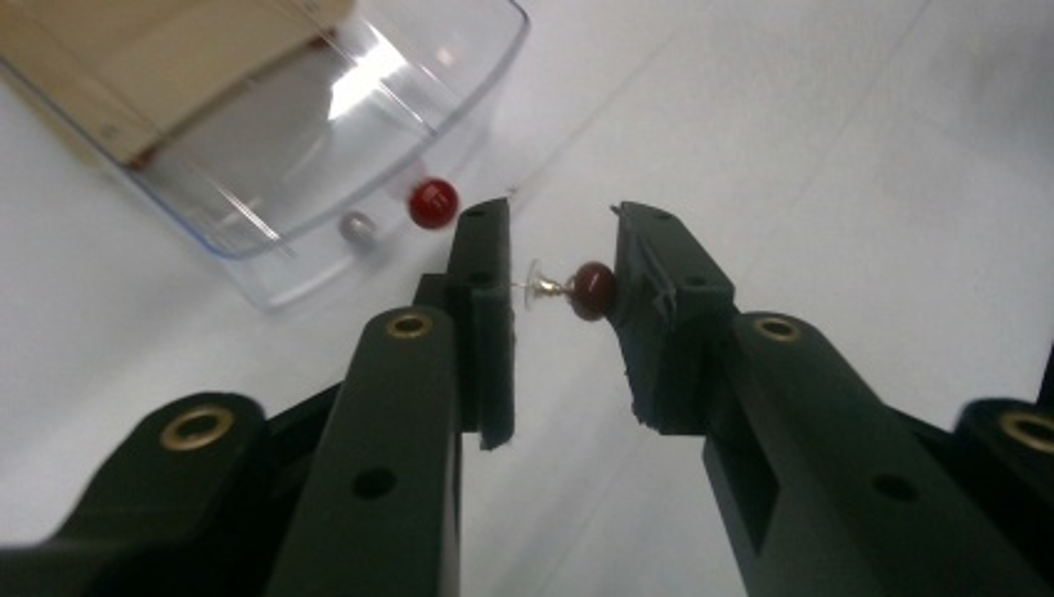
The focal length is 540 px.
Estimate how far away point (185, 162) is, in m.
0.210
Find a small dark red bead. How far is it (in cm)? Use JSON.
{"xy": [595, 279], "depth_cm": 11.3}
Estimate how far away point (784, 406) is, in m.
0.064
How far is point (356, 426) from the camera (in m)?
0.060
